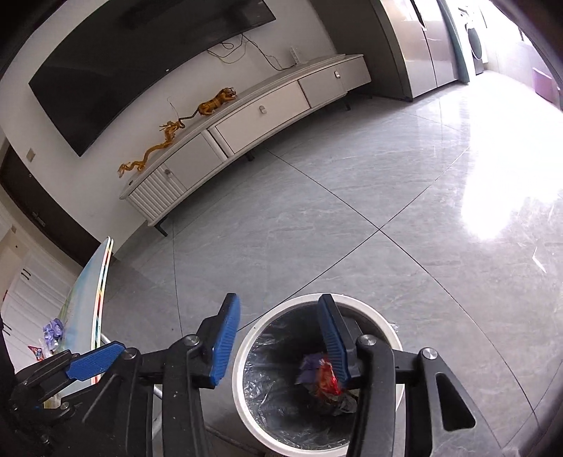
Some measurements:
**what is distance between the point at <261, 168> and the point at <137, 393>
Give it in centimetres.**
124.7 cm

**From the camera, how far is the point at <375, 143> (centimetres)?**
90.0 cm

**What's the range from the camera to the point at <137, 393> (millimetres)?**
56 mm

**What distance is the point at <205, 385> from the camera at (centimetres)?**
6.7 cm

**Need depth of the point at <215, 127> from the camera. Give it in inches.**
39.9 in

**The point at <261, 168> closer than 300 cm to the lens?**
Yes

